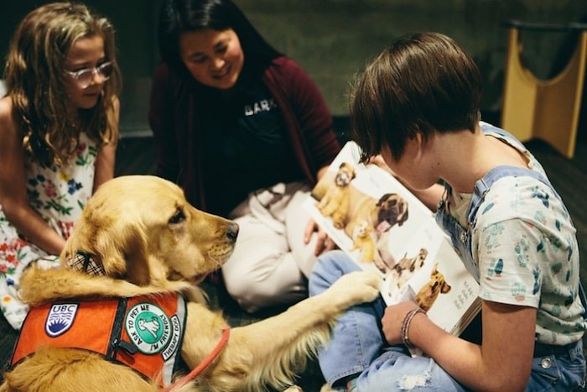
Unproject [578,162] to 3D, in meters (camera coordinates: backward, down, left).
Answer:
(-3.25, -0.20, -1.71)

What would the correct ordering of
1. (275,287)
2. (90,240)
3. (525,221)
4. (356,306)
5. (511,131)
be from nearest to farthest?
(525,221) < (90,240) < (356,306) < (275,287) < (511,131)

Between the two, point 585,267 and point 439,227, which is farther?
point 585,267

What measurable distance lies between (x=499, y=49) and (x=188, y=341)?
3571 mm

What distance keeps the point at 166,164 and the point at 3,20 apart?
120 centimetres

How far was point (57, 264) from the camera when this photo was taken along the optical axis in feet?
4.77

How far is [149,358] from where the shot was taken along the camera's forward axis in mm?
1175

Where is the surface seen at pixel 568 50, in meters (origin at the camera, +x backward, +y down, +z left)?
(-4.01, -1.08, -2.04)

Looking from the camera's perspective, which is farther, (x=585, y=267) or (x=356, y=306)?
(x=585, y=267)

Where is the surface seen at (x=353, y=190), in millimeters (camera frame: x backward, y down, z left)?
(-1713, -19, -190)

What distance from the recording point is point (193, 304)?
54.5 inches

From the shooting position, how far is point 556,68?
4.09 meters

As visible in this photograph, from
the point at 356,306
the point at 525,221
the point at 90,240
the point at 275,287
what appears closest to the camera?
the point at 525,221

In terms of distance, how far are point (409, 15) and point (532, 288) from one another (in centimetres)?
339

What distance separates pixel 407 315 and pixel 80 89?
1.23 meters

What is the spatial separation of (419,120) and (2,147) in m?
1.32

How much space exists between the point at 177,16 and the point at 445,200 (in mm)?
1050

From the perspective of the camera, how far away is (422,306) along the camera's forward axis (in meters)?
1.34

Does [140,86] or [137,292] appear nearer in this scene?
[137,292]

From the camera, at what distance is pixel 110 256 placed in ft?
3.94

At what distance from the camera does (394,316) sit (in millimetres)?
1306

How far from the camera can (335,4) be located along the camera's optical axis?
3934mm

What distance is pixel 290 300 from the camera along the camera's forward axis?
1894 millimetres
